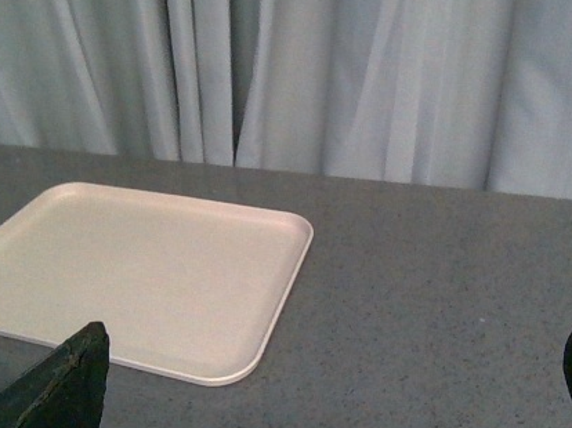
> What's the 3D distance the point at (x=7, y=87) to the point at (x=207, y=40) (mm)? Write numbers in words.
Two hundred eighty-eight millimetres.
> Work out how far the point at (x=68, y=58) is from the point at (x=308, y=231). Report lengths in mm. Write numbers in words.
Three hundred sixty-one millimetres.
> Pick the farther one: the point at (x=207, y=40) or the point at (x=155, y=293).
The point at (x=207, y=40).
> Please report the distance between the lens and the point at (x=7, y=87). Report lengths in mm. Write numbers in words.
Seven hundred three millimetres.
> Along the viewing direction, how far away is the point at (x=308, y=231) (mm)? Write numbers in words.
Five hundred fifty-one millimetres.
